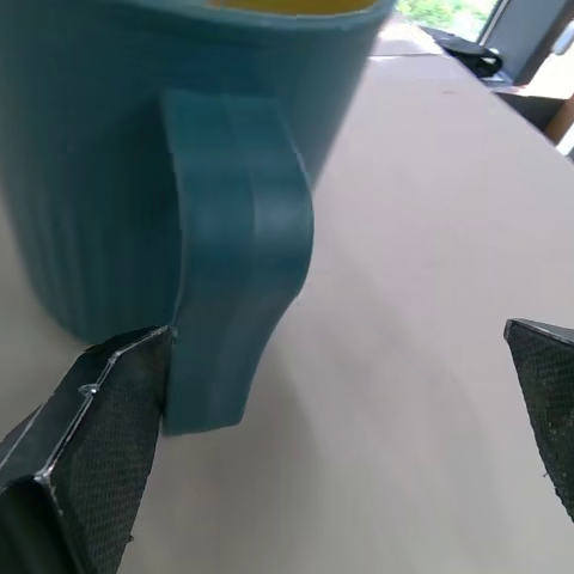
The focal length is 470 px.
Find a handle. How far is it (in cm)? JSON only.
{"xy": [242, 182], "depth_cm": 6.6}
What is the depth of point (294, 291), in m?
0.072
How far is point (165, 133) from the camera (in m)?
0.067
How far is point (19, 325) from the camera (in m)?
0.127
